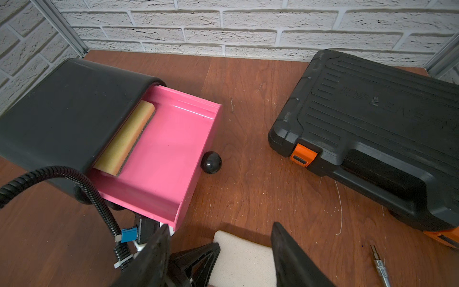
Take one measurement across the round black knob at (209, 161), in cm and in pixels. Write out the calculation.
Physical size ≈ 3.1 cm
Opposite edges: (202, 159), (221, 166)
Apparent size = √((221 − 202)² + (166 − 159)²) = 20 px
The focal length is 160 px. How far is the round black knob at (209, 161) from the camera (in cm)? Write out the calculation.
Depth = focal length × physical size / apparent size = 160 × 3.1 / 20 = 24.8 cm
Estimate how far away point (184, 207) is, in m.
0.214
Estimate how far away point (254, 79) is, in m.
0.477
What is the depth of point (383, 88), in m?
0.323
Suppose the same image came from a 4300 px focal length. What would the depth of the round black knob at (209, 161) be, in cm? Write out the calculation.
Depth = focal length × physical size / apparent size = 4300 × 3.1 / 20 = 666.5 cm
